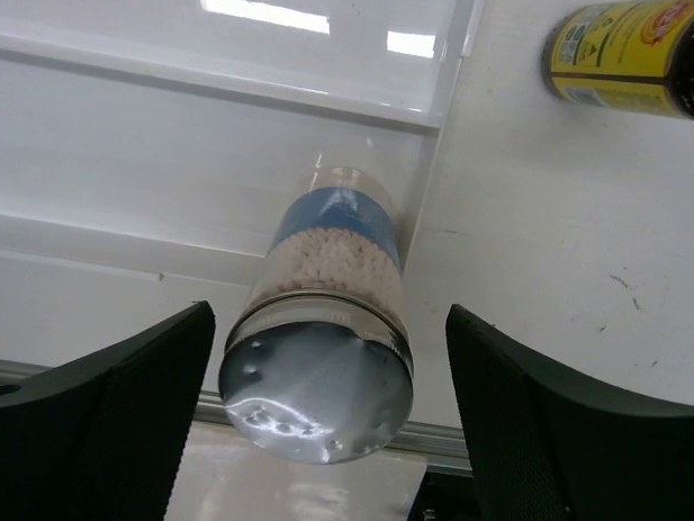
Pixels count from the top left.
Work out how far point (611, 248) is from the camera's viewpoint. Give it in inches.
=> 10.4 in
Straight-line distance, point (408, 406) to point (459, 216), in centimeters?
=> 15.7 cm
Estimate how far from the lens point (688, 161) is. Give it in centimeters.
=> 24.1 cm
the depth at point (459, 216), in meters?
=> 0.261 m
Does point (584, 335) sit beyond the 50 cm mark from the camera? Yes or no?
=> no
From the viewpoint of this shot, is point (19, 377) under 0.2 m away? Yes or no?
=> no
